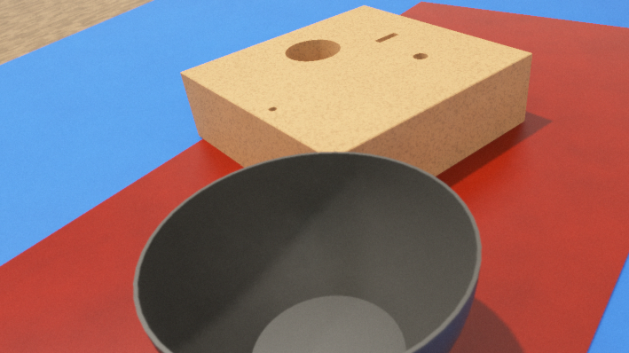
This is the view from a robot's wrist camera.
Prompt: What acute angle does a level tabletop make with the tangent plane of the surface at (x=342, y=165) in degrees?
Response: 87 degrees

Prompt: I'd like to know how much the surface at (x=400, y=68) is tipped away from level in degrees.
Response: 0 degrees

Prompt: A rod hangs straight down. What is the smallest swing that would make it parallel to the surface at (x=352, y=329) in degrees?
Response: 90 degrees

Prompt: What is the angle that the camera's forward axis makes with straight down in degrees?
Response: 56 degrees

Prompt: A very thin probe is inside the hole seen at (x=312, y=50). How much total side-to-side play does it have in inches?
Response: 1.4 inches

